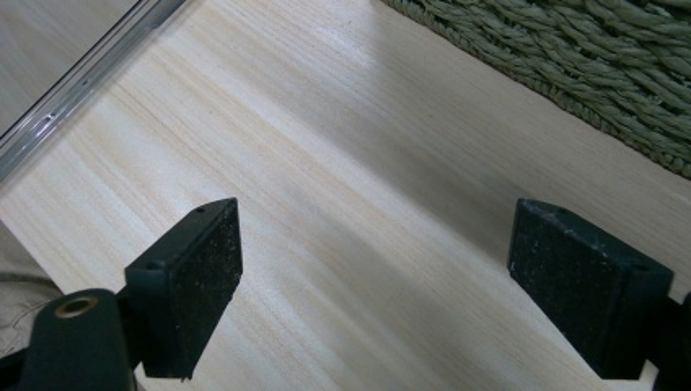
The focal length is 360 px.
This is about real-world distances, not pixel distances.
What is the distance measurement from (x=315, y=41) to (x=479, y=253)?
0.108 m

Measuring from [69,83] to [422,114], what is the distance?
0.163 meters

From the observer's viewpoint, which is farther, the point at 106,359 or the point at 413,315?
the point at 413,315

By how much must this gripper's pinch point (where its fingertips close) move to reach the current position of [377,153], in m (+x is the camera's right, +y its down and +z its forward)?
(0.004, -0.022, 0.023)

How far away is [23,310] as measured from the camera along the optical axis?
0.591 ft

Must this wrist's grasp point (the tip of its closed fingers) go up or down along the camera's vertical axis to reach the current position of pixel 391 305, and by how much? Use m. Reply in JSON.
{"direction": "down", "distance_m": 0.032}

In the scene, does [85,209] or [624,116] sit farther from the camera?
[85,209]

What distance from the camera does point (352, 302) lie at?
126mm

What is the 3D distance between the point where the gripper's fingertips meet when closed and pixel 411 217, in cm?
2.3

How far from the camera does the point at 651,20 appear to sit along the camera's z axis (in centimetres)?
8.2

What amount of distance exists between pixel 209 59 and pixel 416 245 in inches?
4.71

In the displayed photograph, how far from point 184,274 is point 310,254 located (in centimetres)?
6.9

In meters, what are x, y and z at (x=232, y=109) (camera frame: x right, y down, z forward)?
(-0.048, -0.036, 0.149)

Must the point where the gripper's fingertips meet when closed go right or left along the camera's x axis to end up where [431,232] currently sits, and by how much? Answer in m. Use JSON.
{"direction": "right", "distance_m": 0.022}

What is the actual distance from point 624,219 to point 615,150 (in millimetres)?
24

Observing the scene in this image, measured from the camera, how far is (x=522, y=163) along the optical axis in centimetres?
12.7

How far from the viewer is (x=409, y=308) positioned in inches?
4.83

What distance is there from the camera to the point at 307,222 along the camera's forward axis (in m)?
0.135

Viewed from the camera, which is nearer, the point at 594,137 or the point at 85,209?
the point at 594,137

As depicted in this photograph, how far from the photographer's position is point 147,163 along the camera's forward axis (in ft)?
0.493

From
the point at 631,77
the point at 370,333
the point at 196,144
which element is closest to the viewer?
the point at 631,77

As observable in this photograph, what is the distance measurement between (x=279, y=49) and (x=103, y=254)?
0.369 feet

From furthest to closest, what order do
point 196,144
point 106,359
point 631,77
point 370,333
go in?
1. point 196,144
2. point 370,333
3. point 631,77
4. point 106,359

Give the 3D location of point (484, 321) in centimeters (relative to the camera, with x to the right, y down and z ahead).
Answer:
(4.7, 4.2, 11.8)

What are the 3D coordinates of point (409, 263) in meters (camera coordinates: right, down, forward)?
(0.023, 0.024, 0.126)

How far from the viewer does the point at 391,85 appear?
141mm

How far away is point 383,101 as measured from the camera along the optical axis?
5.50 inches
